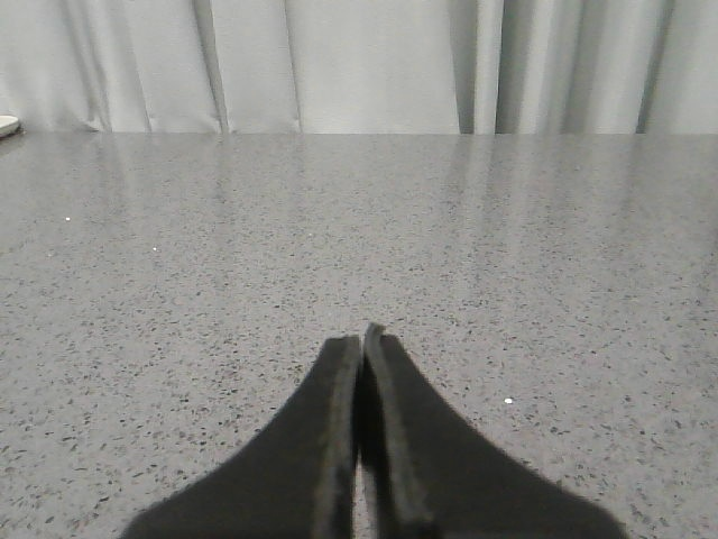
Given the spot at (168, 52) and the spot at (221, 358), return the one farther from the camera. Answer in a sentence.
I think the spot at (168, 52).
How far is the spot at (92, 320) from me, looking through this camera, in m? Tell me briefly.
About 0.29 metres.
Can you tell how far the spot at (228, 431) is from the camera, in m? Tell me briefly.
Close to 0.21 metres.
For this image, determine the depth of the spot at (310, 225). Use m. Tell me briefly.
About 0.41 metres from the camera.
